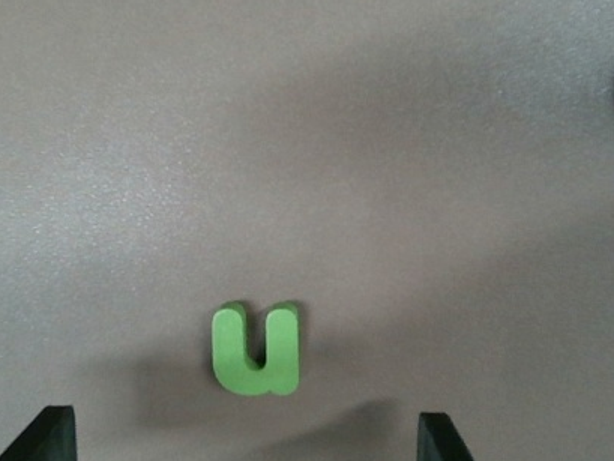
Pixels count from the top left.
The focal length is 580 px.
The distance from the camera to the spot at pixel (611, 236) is 6.2in.
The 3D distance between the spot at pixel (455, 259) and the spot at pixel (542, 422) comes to 2.1in.
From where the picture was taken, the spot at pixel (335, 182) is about 6.3in away.
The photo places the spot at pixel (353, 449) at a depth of 6.6in.
